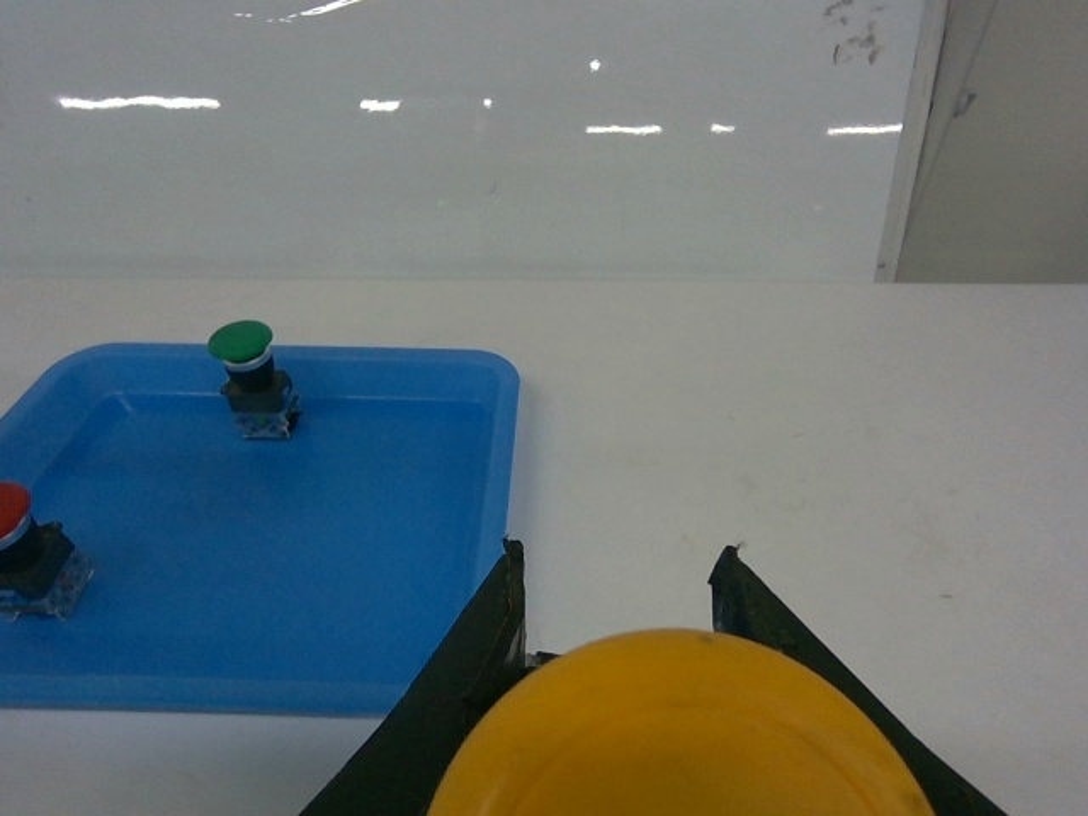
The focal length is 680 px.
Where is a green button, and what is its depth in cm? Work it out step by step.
Pixel: (240, 340)
Edge pixels: (211, 351), (271, 331)
Size in the image = sqrt((271 - 211)**2 + (351 - 331)**2) = 63 px
Real size ~ 3.6 cm
Distance = focal length * real size / size in the image = 680 * 3.6 / 63 = 38.9 cm
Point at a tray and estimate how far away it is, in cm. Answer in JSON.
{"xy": [289, 577], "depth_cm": 37.6}
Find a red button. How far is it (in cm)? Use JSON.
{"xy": [12, 493], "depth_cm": 32.1}
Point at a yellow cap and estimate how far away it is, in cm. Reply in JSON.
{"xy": [670, 721], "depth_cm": 6.5}
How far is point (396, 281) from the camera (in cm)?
61.6
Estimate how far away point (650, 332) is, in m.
0.561
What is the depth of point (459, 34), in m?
0.546
